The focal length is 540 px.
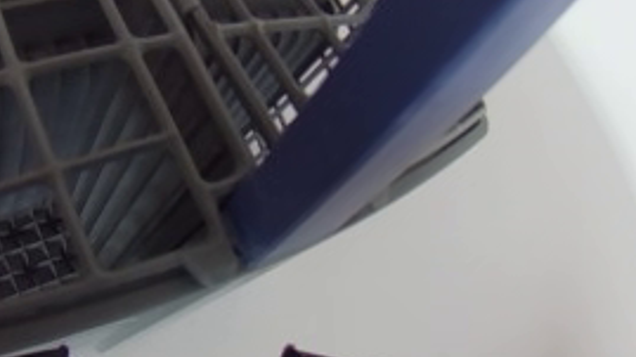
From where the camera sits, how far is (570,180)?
1.372ft

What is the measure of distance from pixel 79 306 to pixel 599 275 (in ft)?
1.39

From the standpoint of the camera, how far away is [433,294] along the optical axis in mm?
271

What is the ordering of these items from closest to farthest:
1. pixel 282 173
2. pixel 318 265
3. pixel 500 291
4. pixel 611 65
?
pixel 282 173, pixel 318 265, pixel 500 291, pixel 611 65

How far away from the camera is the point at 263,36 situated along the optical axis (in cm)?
9.9

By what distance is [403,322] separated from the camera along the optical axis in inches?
9.90

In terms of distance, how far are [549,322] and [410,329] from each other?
13.3cm

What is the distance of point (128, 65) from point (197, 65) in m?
0.01

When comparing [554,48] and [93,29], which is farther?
[554,48]

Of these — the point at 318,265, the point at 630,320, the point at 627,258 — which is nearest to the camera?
the point at 318,265

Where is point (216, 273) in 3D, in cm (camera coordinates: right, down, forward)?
(-1.5, 1.4, 7.6)

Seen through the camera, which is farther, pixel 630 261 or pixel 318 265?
pixel 630 261

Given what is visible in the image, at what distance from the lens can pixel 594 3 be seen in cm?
49.3

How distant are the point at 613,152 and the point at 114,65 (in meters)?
0.56

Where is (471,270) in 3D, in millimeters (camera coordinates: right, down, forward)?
(89, 50, 296)

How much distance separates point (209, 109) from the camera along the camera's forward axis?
0.09 meters

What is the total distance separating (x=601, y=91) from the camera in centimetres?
51.5

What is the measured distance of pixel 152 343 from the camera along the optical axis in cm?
18.1

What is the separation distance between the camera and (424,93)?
5.1cm

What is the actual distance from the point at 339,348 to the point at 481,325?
0.332 ft

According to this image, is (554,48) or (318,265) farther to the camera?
(554,48)

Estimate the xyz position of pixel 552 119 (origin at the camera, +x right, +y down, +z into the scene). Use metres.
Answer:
(0.209, -0.054, 0.442)

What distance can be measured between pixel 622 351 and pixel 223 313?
0.35m
